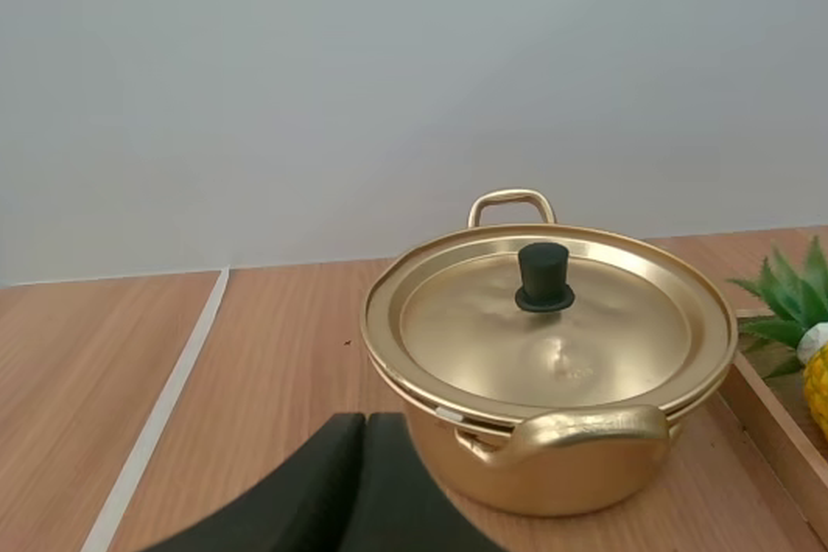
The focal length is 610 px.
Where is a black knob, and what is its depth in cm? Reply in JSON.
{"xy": [543, 293], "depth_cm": 27.3}
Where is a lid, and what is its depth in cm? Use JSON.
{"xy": [509, 324], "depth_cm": 27.2}
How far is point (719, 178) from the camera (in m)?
0.471
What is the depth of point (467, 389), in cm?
24.3
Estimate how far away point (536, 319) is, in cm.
27.1
